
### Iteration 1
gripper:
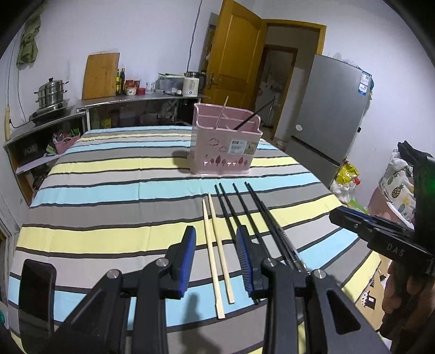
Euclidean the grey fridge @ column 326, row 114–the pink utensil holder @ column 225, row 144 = 111 centimeters.
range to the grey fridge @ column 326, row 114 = 96 centimeters.
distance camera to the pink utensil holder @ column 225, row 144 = 34 centimeters.
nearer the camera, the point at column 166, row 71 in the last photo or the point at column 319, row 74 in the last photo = The point at column 319, row 74 in the last photo.
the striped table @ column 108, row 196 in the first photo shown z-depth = 26 centimeters.

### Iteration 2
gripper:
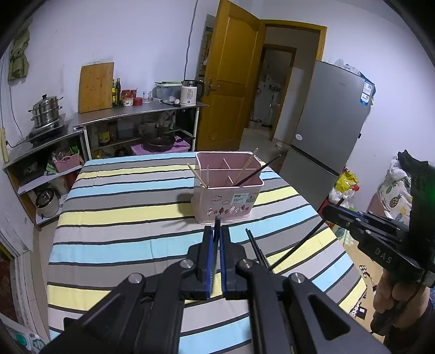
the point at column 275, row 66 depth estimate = 284 centimeters.
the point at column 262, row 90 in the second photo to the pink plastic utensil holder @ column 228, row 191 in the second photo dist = 395 centimeters.
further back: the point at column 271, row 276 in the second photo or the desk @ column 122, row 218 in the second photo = The desk @ column 122, row 218 in the second photo.
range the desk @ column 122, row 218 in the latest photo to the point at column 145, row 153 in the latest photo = 116 centimeters.
